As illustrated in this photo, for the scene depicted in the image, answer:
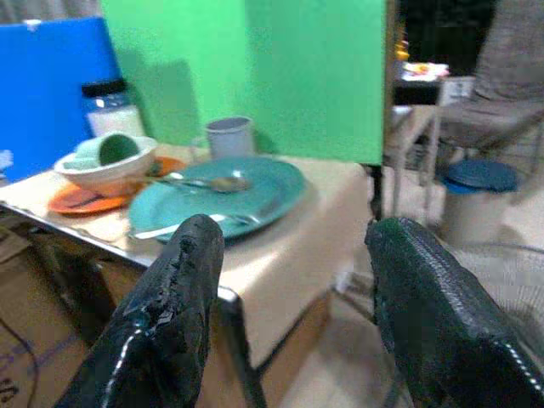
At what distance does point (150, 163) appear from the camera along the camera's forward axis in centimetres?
55.4

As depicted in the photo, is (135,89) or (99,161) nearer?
(99,161)

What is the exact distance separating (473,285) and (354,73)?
0.481m

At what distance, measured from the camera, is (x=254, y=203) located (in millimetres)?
457

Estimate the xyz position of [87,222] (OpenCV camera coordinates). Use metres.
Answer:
(-0.265, 0.029, 0.495)

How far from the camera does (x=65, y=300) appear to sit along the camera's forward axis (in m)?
0.868

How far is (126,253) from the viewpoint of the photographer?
1.333 feet

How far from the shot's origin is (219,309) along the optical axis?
330 mm

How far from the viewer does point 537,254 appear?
0.581 metres

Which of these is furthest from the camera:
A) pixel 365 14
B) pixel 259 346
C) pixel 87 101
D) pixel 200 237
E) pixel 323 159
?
pixel 87 101

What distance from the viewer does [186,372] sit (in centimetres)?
6.6

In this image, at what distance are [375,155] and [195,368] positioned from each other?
1.663ft

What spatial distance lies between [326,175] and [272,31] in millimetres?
242

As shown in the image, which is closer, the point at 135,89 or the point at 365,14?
the point at 365,14

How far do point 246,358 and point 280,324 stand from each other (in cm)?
5.2

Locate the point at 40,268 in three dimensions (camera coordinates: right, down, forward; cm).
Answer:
(-55.1, 15.8, 81.9)

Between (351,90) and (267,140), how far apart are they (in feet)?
0.602

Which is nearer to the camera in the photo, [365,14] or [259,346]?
[259,346]

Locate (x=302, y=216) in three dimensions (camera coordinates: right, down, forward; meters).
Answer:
(0.038, 0.018, 0.428)

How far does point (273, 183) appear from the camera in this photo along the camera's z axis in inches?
19.27

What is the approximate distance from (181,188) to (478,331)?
1.584 feet

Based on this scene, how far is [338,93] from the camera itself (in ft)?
1.707

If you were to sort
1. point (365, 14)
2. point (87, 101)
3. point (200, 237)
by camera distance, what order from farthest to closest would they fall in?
point (87, 101)
point (365, 14)
point (200, 237)
